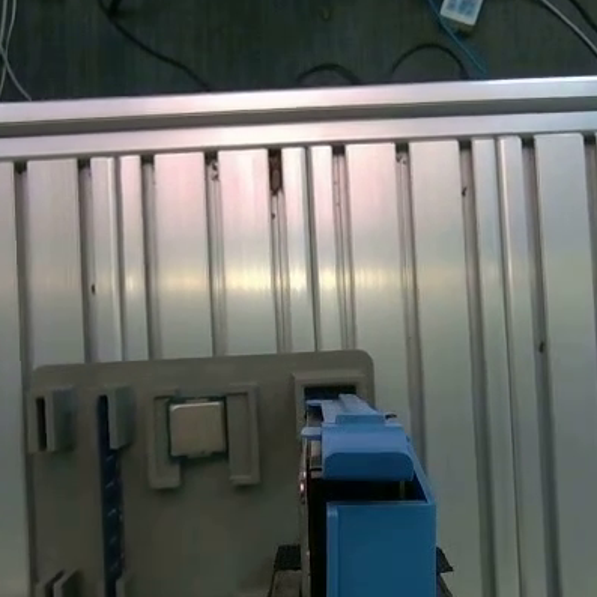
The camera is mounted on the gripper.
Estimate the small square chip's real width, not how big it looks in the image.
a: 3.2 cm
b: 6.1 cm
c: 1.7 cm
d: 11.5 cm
a: 3.2 cm

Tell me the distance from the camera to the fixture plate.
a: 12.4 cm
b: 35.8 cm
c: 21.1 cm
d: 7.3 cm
b: 35.8 cm

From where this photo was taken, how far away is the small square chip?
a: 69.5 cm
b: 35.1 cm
b: 35.1 cm

